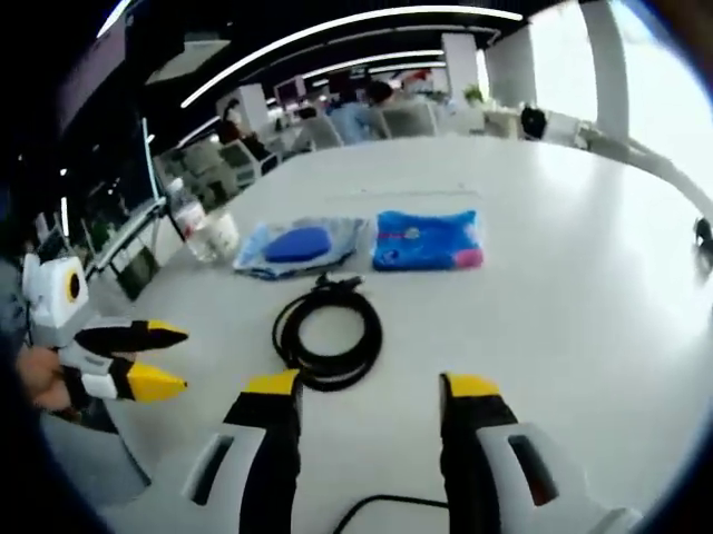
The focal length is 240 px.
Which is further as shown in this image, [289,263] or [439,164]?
[439,164]

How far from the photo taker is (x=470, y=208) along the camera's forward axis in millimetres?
353

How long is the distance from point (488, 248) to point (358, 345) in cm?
20.2

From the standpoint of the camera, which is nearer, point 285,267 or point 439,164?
point 285,267

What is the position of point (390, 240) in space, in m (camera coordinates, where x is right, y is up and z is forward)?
(0.029, 0.038, 0.294)

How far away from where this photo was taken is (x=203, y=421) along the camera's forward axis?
0.519 feet

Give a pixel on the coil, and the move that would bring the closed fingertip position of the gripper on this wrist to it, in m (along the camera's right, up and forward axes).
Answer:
(329, 334), offset (-0.048, -0.007, 0.097)

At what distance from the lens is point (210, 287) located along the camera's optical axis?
0.33m

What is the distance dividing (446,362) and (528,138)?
2.45 metres

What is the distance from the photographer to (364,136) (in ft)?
5.93

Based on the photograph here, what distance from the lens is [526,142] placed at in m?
0.69

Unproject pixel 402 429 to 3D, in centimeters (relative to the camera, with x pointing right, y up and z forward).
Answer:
(2.6, -11.7, 14.4)

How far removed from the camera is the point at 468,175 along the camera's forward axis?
0.46 metres

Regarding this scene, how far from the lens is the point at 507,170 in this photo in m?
0.47

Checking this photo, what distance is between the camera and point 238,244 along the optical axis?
1.254ft

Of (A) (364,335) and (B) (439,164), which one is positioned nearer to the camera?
(A) (364,335)

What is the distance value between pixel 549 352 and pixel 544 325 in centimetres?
3.0

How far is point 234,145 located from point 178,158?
3134mm
